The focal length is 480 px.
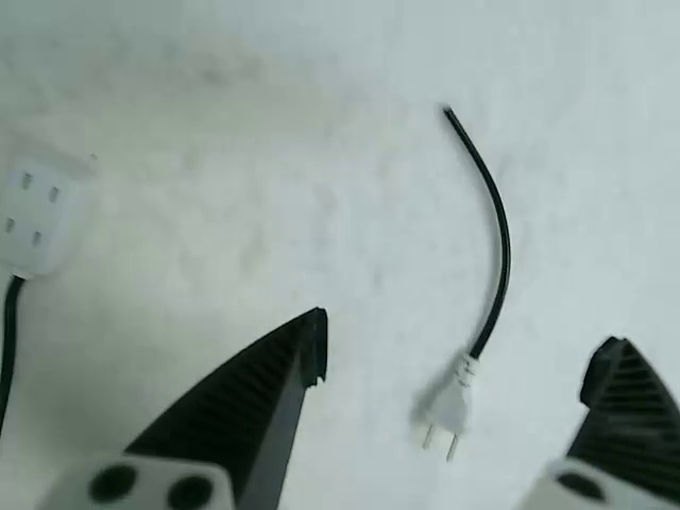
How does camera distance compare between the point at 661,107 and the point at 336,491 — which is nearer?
the point at 661,107

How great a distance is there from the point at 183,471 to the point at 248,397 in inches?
0.96

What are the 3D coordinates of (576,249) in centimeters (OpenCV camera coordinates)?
(10.6, -0.3, 22.6)

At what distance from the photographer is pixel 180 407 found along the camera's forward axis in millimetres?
93

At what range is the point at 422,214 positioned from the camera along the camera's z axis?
0.22m

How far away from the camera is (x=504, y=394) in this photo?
0.25 meters

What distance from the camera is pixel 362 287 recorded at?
23.2 centimetres

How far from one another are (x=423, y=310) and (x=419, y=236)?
0.04 meters

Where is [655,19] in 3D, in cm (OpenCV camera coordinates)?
(12.9, -10.0, 20.2)

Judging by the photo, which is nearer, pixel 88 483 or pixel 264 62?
pixel 88 483

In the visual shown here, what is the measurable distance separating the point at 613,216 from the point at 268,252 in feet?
0.53

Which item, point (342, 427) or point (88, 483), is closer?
point (88, 483)

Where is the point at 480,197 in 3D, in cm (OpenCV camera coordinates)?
(6.0, -2.7, 22.0)

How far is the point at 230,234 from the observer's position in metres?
0.23

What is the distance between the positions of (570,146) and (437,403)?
5.52 inches

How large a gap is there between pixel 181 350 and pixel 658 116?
9.72 inches

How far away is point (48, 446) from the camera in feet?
0.84

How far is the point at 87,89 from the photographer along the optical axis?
211mm

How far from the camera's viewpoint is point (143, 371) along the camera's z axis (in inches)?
9.59

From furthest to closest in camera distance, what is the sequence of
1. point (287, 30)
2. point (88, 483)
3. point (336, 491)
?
1. point (336, 491)
2. point (287, 30)
3. point (88, 483)

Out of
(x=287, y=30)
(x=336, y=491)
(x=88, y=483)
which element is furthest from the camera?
(x=336, y=491)

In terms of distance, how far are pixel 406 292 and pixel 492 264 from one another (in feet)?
0.14

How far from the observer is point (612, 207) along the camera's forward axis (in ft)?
0.72
